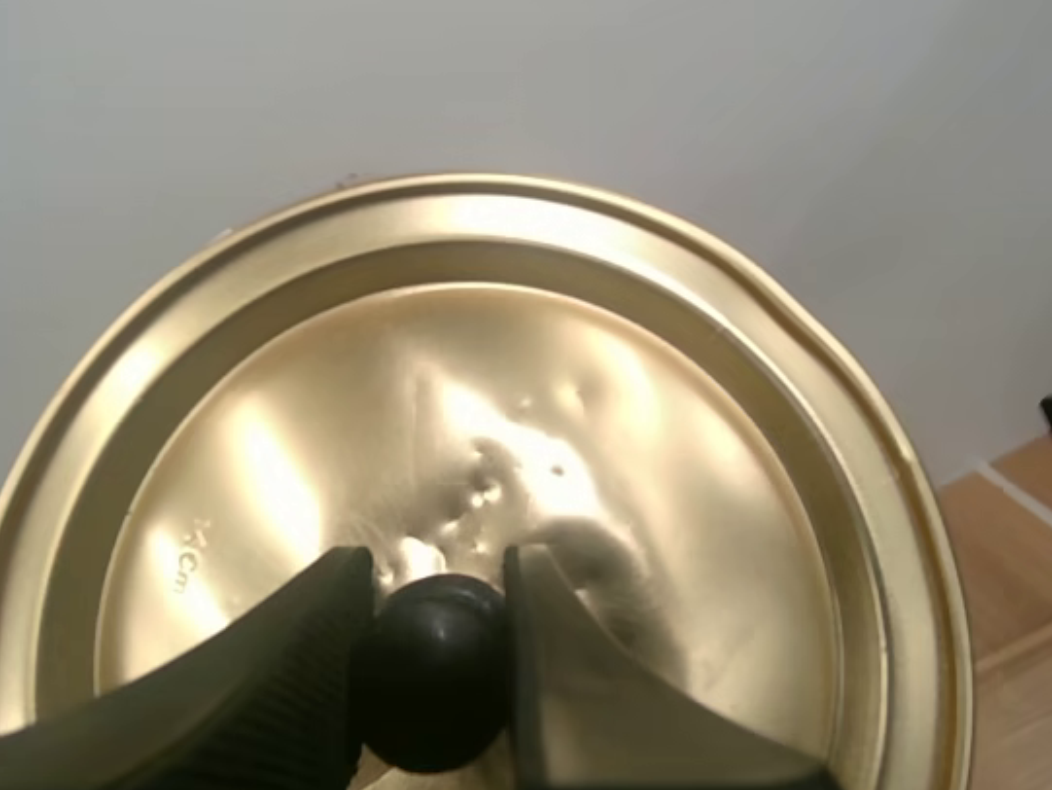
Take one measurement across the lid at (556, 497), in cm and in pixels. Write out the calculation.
True size ~ 16.0 cm
Endpoints: (34, 435), (948, 545)
Apparent size = sqrt((948 - 34)**2 + (545 - 435)**2) = 921 px
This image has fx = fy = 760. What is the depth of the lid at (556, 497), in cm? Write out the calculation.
Distance = focal length * true size / apparent size = 760 * 16.0 / 921 = 13.2 cm
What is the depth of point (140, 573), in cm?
14.3
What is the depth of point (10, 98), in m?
0.293
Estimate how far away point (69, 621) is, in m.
0.136
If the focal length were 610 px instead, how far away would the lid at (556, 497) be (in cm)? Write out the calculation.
Distance = focal length * true size / apparent size = 610 * 16.0 / 921 = 10.6 cm
